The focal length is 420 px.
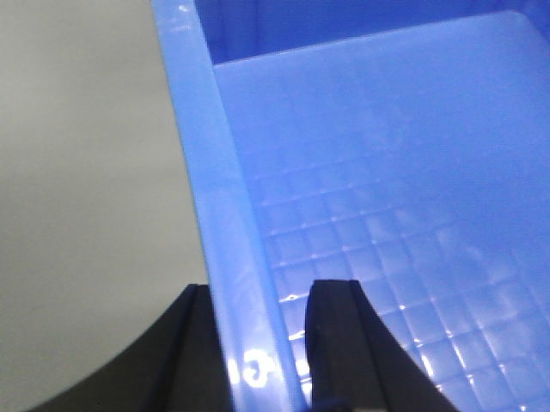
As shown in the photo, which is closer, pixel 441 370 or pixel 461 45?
pixel 441 370

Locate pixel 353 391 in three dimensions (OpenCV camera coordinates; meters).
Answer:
(0.015, 0.035, 0.072)

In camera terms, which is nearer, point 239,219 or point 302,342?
point 239,219

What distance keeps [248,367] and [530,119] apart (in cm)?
32.4

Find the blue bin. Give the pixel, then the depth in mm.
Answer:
[387, 171], 295 mm

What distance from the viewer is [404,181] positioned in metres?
0.286

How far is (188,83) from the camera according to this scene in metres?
0.132

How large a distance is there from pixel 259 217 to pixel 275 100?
0.300 feet

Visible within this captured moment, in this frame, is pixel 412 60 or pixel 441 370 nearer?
pixel 441 370

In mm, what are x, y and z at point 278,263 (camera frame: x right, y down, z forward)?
(9, 53, 293)

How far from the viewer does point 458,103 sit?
323 millimetres

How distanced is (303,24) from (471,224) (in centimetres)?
19.1

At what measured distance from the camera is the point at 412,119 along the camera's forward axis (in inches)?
12.22

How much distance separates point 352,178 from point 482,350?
0.420ft

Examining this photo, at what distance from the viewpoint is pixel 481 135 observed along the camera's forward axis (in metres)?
0.310

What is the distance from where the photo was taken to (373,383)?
74 mm

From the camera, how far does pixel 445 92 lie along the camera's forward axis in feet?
1.069

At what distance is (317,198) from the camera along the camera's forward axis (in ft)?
0.922
